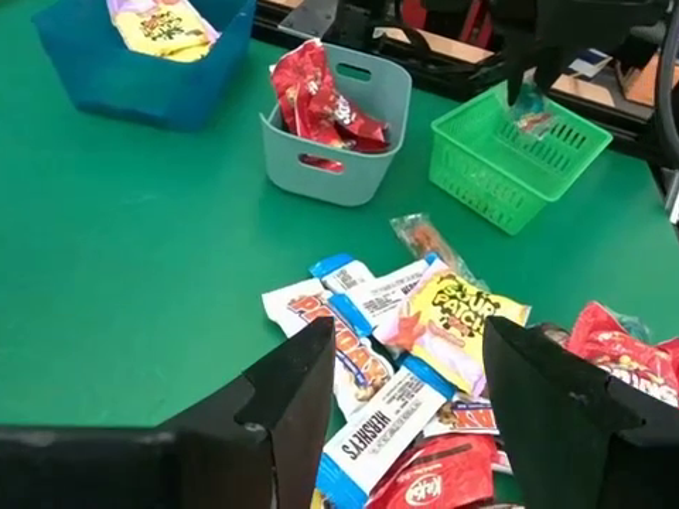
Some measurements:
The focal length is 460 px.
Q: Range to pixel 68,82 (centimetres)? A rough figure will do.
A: roughly 36 cm
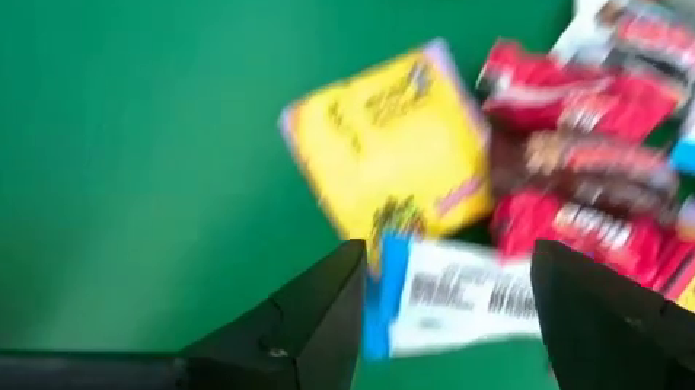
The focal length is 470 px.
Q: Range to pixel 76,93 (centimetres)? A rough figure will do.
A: roughly 19 cm
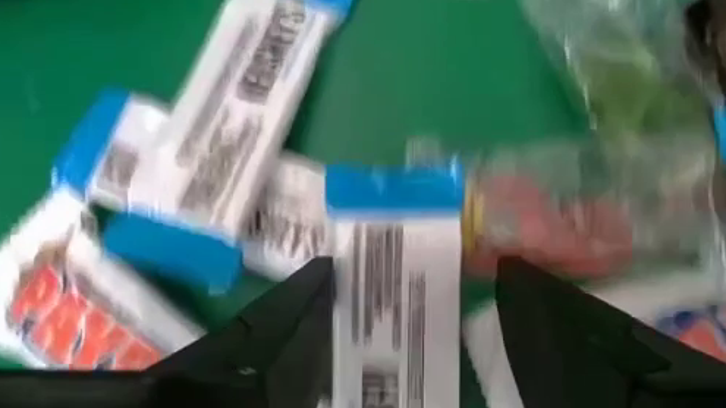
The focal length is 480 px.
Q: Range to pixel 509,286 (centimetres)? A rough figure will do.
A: roughly 10 cm
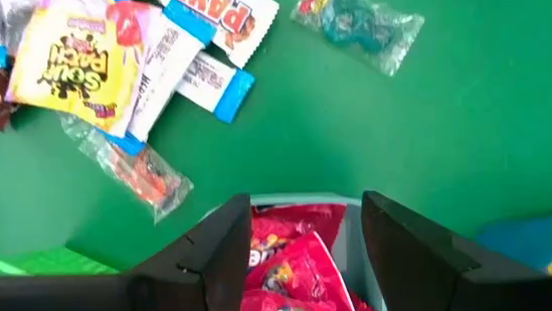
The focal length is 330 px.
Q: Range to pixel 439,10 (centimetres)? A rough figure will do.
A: roughly 20 cm
